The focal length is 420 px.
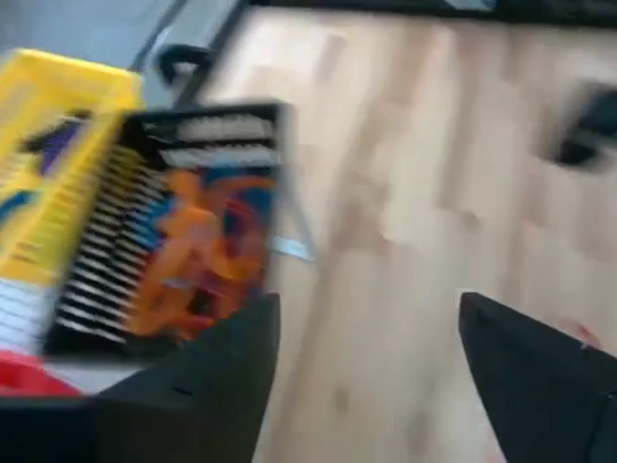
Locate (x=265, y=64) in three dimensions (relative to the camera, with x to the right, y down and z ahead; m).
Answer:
(-0.056, -0.220, 0.554)

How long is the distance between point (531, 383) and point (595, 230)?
37.0 centimetres

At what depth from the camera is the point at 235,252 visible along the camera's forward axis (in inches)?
10.61

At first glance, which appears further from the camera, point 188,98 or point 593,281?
point 188,98

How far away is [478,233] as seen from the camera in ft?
1.271

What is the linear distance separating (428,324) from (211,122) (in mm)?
242

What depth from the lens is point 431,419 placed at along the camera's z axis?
1.063ft

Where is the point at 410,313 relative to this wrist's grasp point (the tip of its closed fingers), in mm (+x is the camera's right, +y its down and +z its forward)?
(74, 53, 258)

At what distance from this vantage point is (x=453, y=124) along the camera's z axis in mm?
451

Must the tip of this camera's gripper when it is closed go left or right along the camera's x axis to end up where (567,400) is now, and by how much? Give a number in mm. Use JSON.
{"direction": "right", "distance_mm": 24}

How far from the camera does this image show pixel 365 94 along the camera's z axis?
1.628 feet

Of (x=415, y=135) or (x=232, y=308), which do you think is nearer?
(x=232, y=308)

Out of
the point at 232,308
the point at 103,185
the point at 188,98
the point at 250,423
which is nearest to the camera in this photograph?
the point at 250,423

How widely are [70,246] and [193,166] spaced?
0.305ft

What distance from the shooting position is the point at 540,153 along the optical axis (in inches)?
16.27

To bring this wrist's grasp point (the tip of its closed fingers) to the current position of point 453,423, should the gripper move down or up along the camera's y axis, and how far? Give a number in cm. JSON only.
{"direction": "down", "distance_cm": 13.2}

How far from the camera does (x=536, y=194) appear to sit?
39.3cm

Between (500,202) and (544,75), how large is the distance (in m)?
0.181

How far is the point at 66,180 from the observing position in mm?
259

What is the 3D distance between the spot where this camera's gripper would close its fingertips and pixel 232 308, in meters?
0.163

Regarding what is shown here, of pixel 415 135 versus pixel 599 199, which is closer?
pixel 599 199

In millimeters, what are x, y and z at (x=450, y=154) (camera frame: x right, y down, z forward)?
(151, -81, 434)

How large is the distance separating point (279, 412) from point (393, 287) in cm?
14.7

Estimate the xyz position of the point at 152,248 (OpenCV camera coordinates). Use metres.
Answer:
(-0.102, 0.011, 0.280)

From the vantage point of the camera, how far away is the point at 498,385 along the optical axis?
85 mm

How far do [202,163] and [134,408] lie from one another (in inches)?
10.56

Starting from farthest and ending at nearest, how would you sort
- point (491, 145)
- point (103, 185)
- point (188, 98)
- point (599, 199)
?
point (188, 98) → point (491, 145) → point (599, 199) → point (103, 185)
